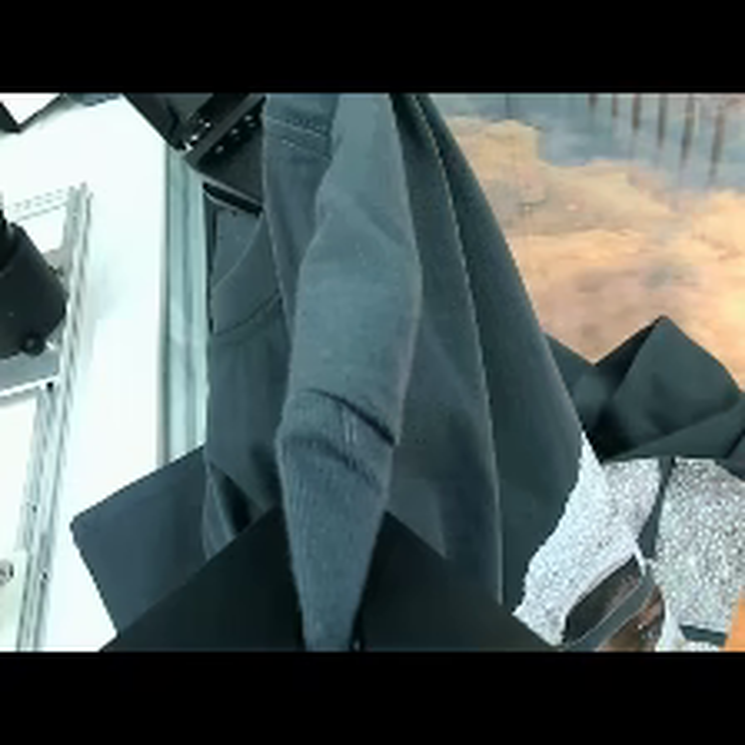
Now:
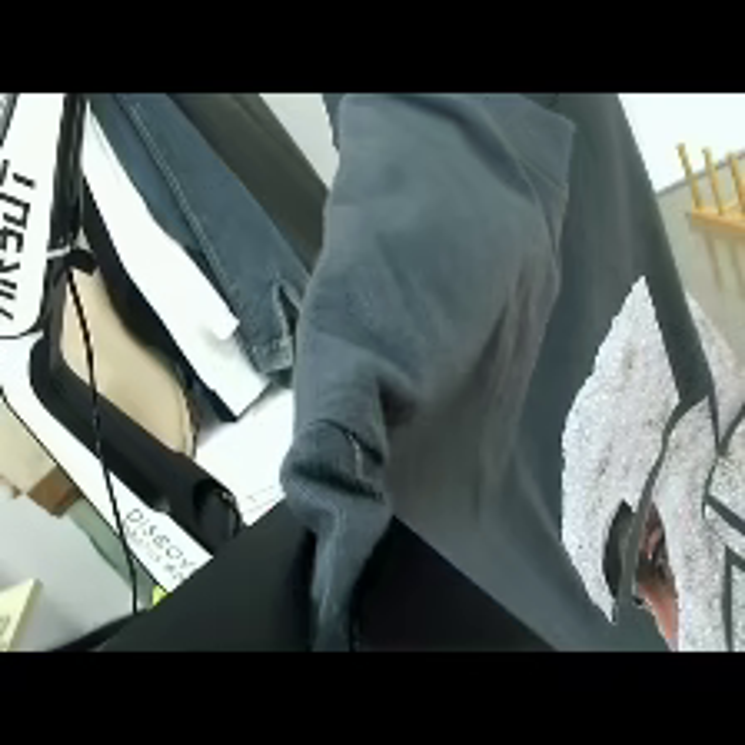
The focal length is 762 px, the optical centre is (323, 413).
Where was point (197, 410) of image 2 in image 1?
out of view
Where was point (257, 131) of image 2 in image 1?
out of view
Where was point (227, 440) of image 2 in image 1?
[5, 153]
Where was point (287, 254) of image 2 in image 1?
out of view
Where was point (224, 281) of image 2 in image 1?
out of view
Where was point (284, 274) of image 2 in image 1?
out of view
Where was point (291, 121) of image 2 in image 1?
out of view
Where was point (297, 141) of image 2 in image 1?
out of view
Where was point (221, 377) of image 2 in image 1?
out of view
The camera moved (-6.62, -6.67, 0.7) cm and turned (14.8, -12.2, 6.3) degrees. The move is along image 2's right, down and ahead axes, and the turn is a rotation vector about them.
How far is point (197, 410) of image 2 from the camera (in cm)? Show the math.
Match in image 1: out of view, so can't triangulate
Depth: about 113.2 cm
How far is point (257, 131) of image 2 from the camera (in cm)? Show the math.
Match in image 1: out of view, so can't triangulate
Depth: about 95.4 cm
